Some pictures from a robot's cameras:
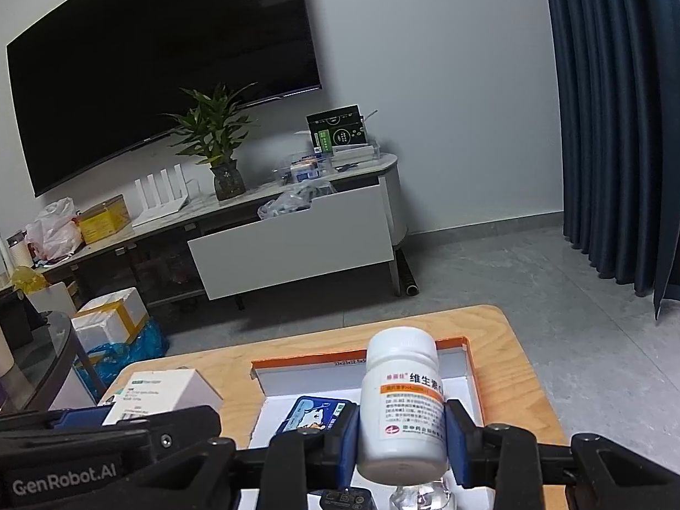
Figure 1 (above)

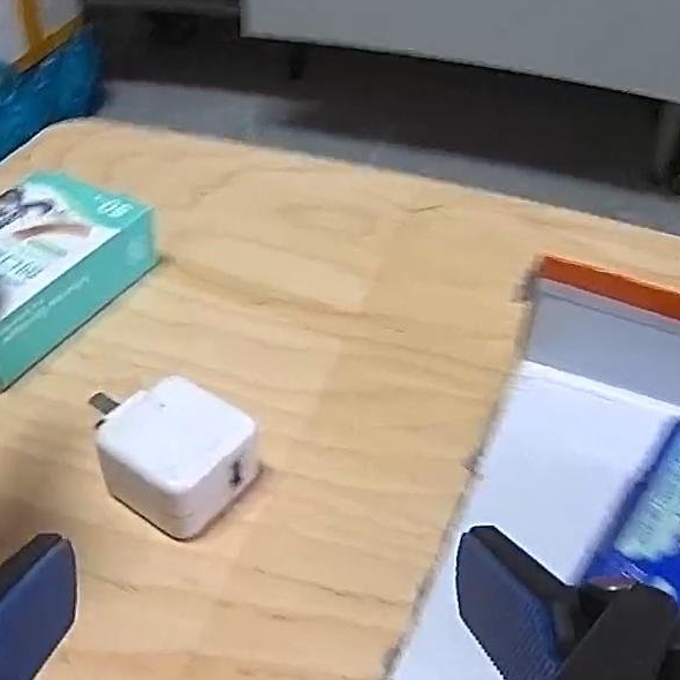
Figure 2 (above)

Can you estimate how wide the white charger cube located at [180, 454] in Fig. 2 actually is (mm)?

About 50 millimeters

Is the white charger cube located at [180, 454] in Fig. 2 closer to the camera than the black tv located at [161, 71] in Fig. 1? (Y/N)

Y

